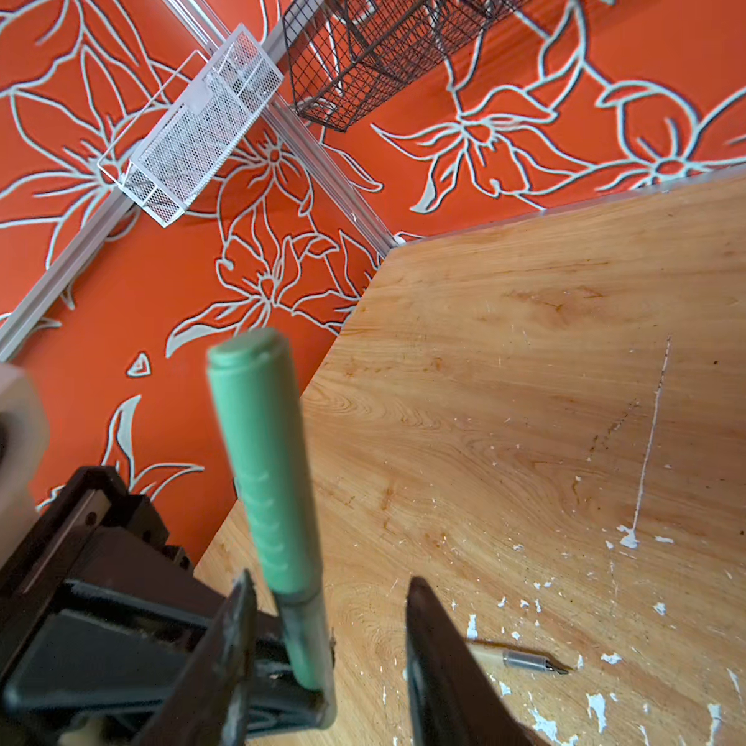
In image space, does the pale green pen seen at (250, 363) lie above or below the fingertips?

above

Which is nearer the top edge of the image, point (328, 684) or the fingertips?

the fingertips

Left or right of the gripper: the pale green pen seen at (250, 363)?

left

